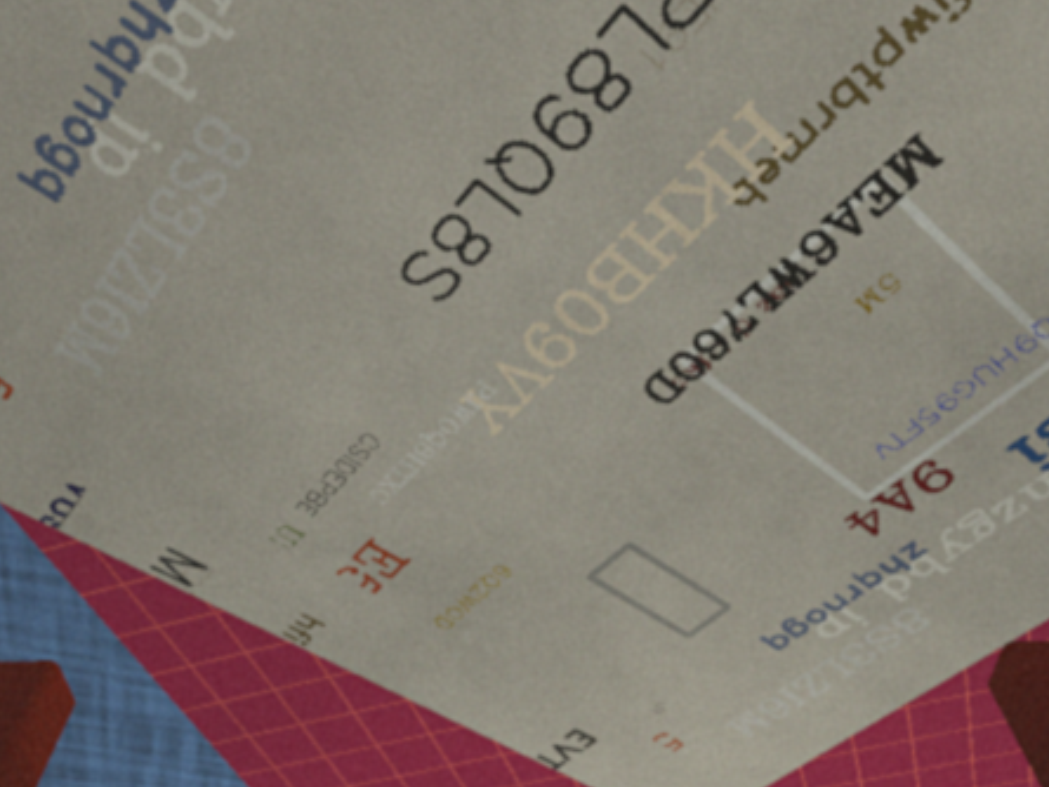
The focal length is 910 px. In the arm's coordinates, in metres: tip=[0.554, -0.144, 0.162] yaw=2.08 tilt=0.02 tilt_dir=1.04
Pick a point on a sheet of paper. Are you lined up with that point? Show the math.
Sheet of paper: at (538, 309)
Where the gripper would land: (516, 326)
Gap right in the image: about 0.005 m
Gap up in the image: about 0.004 m
Image right, in the arm's axes = (cos(yaw), sin(yaw)) = (cos(2.08), sin(2.08)) = (-0.487, 0.873)
Image up, in the arm's axes = (-sin(yaw), cos(yaw)) = (-0.873, -0.487)
Move = gap right * image right + gap up * image up = 0.005 * (-0.487, 0.873) + 0.004 * (-0.873, -0.487) = (-0.006, 0.002) m
Goal = tip + move = (0.554, -0.144) + (-0.006, 0.002) = (0.548, -0.142) m
Distance to move = sqrt((-0.006)^2 + 0.002^2) = 0.006 m
Lined up (within 0.02 m)? 0.006 < 0.02, so yes
